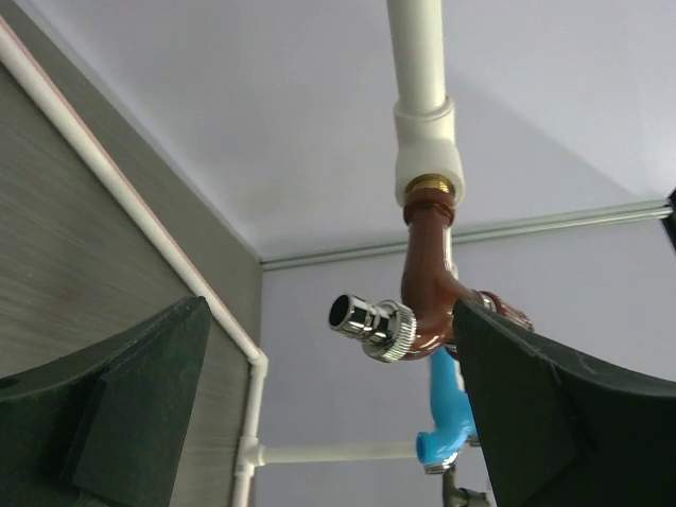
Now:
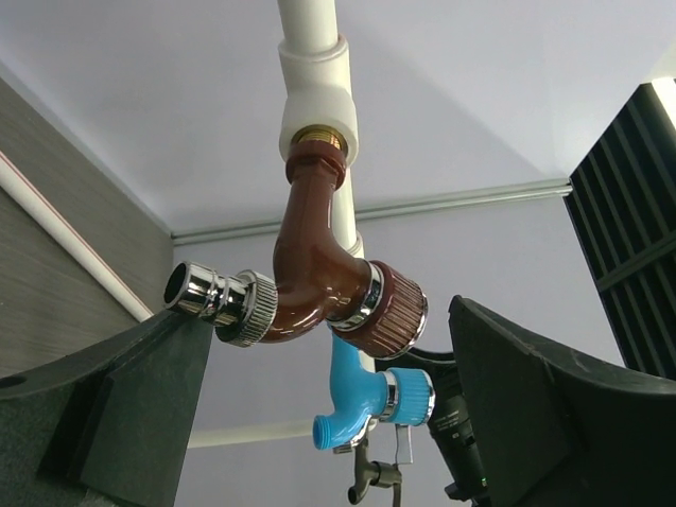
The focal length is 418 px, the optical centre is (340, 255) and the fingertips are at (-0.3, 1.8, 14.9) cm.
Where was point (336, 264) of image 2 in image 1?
[454, 294]
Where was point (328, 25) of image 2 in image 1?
[437, 89]
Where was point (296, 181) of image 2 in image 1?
[414, 223]
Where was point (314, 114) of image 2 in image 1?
[426, 164]
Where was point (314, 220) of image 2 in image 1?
[433, 256]
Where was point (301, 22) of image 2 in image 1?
[416, 89]
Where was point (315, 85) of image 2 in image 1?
[426, 140]
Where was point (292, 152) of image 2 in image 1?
[408, 198]
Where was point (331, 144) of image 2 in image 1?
[441, 190]
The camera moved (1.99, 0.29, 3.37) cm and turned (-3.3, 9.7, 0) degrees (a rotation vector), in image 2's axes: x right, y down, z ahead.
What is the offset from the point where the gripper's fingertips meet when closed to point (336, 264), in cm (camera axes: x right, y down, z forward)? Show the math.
In image 1: (454, 294)
Lens distortion: small
With the camera's turn undone = (454, 294) rotated by (3.3, -9.7, 0) degrees = (380, 269)
Disparity in x = 380 - 336 = 44 px
Pixels from centre = 380 - 340 = 40 px
Depth = (focal length * move right - pixels from centre * move ahead) / disparity = (418 * 1.99 - 40 * 3.37) / 44 = (831.82 - 134.8) / 44 = 697.02 / 44 = 15.8 cm
Right of the camera = (x - centre x) * depth / focal length = (336 - 340) * 15.8 / 418 = -0.2 cm
Down from the camera = (y - centre y) * depth / focal length = (264 - 255) * 15.8 / 418 = 0.3 cm
Offset = (right, down, depth) - fingertips = (-0.2, 0.3, 15.8) - (-0.3, 1.8, 14.9) = (0.1, -1.5, 0.9) cm
Would closing now pinch that exact spot? no
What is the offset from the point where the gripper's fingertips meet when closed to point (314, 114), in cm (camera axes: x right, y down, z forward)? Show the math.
In image 1: (426, 164)
Lens distortion: small
With the camera's turn undone = (426, 164) rotated by (3.3, -9.7, 0) degrees = (355, 140)
Disparity in x = 355 - 314 = 41 px
Pixels from centre = 355 - 340 = 15 px
Depth = (focal length * move right - pixels from centre * move ahead) / disparity = (418 * 1.99 - 15 * 3.37) / 41 = (831.82 - 50.55) / 41 = 781.27 / 41 = 19.1 cm
Right of the camera = (x - centre x) * depth / focal length = (314 - 340) * 19.1 / 418 = -1.2 cm
Down from the camera = (y - centre y) * depth / focal length = (114 - 255) * 19.1 / 418 = -6.4 cm
Offset = (right, down, depth) - fingertips = (-1.2, -6.4, 19.1) - (-0.3, 1.8, 14.9) = (-0.9, -8.2, 4.2) cm
Would closing now pinch that exact spot? no
